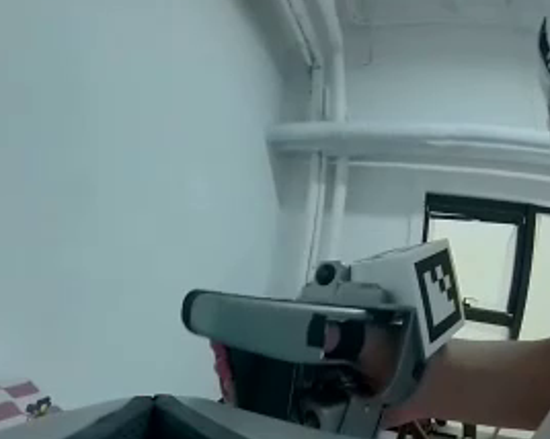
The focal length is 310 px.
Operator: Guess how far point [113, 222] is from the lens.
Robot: roughly 87.7 centimeters
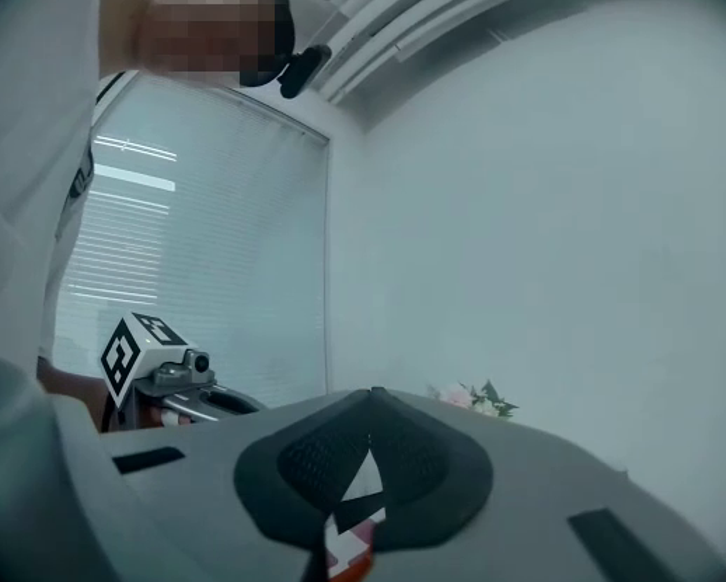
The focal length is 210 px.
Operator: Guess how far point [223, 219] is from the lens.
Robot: roughly 68.6 centimeters
